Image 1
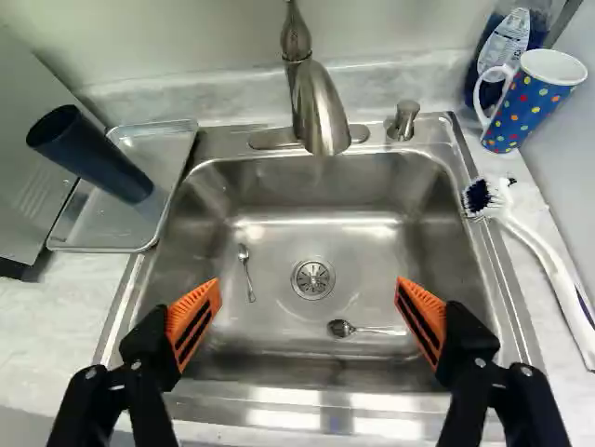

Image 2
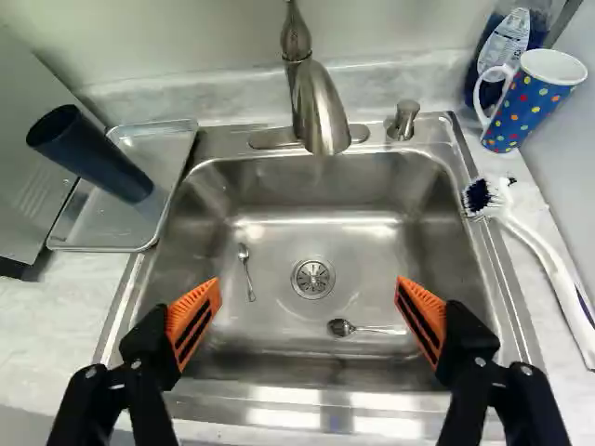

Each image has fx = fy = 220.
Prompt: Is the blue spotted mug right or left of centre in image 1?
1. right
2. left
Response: 1.

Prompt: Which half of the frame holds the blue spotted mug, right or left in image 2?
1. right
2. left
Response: 1.

